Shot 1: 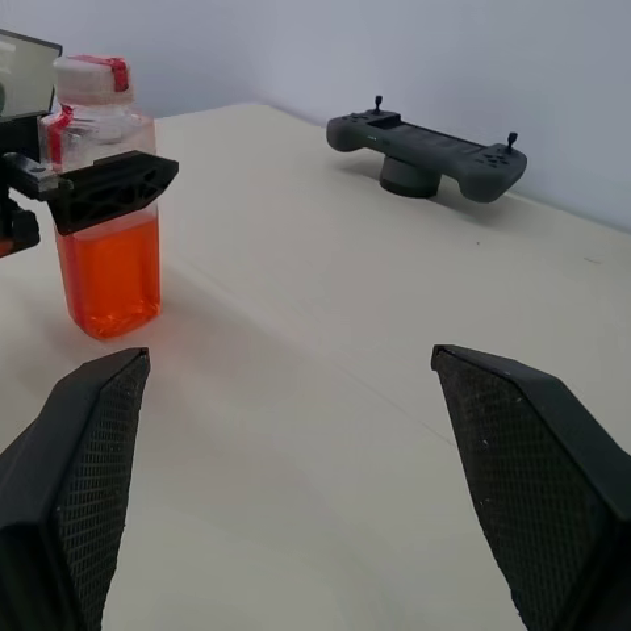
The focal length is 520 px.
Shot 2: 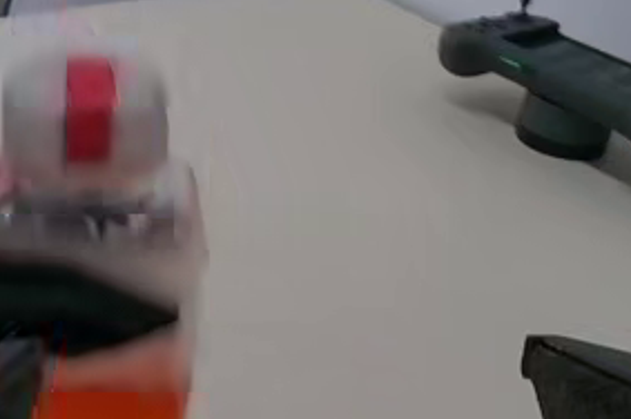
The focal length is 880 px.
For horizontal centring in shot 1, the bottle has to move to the right.
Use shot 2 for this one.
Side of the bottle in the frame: left.
